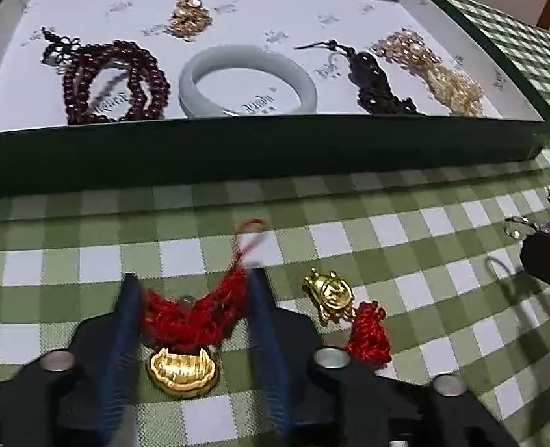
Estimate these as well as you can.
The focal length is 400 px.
Prompt: camera to the spot at pixel (428, 14) distance pls
In metres, please. Tell me briefly.
Response: Somewhere near 0.295 m.

Prompt: From the viewpoint of this shot, is the spot at pixel (463, 357) under 0.09 m away?
Response: No.

Prompt: What's the range from the camera to the spot at pixel (279, 0) (metres)? Tell me briefly.
Response: That's 0.273 m.

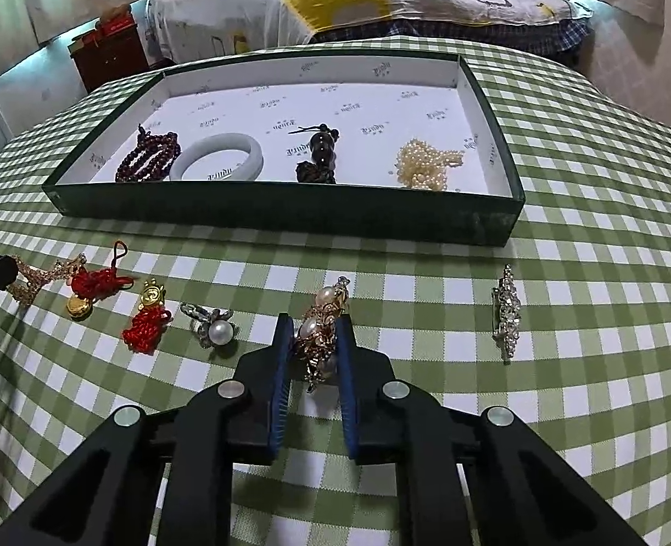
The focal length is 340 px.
Prompt: camera to the spot at pixel (240, 240) distance pls
In metres, please. Tell me briefly.
Response: Somewhere near 0.187 m.

Prompt: From the viewpoint of this shot, is the spot at pixel (546, 312) under 0.3 m away?
Response: Yes.

Prompt: What's the range from the camera to the spot at pixel (386, 172) (metres)? Tell me briefly.
Response: That's 0.210 m.

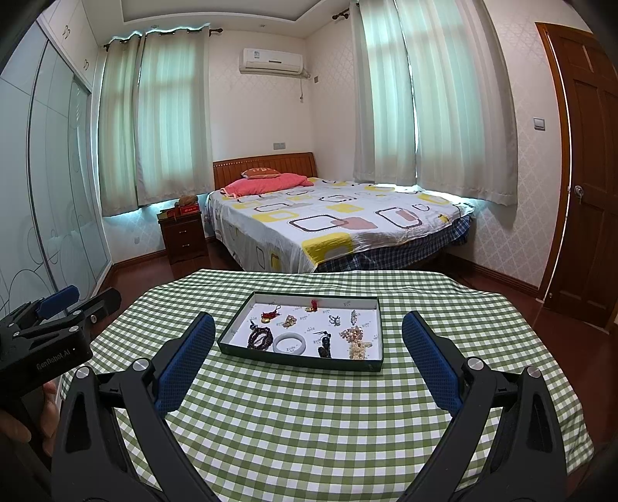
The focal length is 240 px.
Prompt: camera to the spot at pixel (212, 195) distance pls
In metres, please. Tell me briefly.
Response: Somewhere near 2.371 m.

Prompt: From the viewpoint of this shot, is the spot at pixel (274, 375) under 0.3 m away?
Response: No.

Prompt: What's the range from the camera to the spot at pixel (190, 134) (metres)? Tell me briefly.
Response: That's 2.204 m.

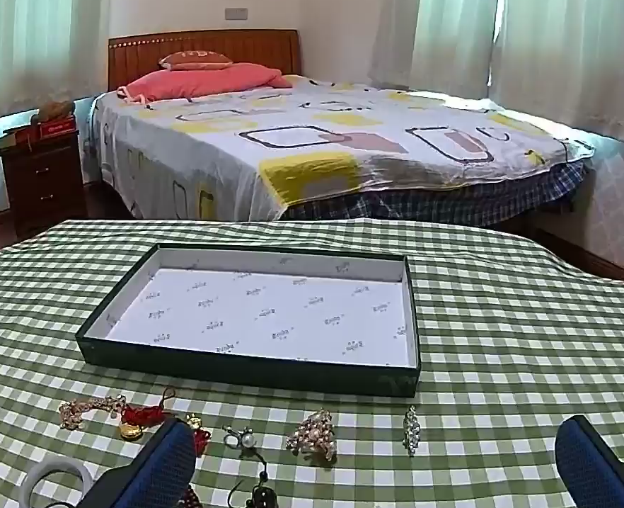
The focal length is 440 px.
Prompt: camera to the spot at pixel (538, 41) distance pls
In metres, please. Tell me briefly.
Response: Somewhere near 1.512 m.

Prompt: From the viewpoint of this shot, is the spot at pixel (369, 470) under 0.1 m away?
Response: No.

Prompt: What's the range from the camera to the spot at pixel (333, 366) (metres)? Tell me briefly.
Response: That's 0.353 m.

